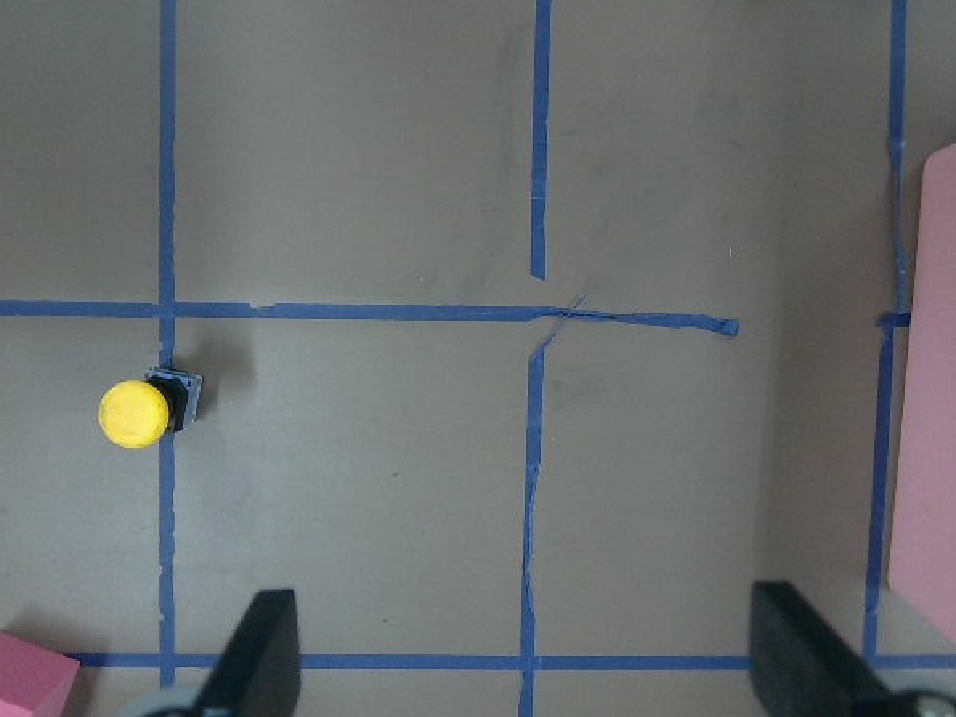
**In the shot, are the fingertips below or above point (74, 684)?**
In the shot, the fingertips are above point (74, 684).

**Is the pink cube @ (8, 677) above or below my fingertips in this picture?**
The pink cube @ (8, 677) appears below the fingertips in the picture.

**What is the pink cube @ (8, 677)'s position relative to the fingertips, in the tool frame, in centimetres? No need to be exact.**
30 cm to the left, 19 cm down and 28 cm forward in the hand's frame.

